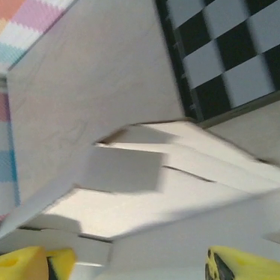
In the actual world, point [117, 126] is how far from the checkerboard mat located at [258, 30]? I need it in cm. Digits only. 25.9
From where this photo was taken, how far away is point [19, 165]? I need it in cm. Digits only. 73.9
Out of point [117, 126] and the checkerboard mat located at [258, 30], which one is the farther away? point [117, 126]
How far is point [105, 132] from me, looking through this camera? I need it in cm. Digits only. 50.9
Figure out whether point [22, 42] or point [159, 225] is nearer the camera. point [159, 225]
Which object, point [213, 95] or point [161, 46], has more distance to the camera? point [161, 46]
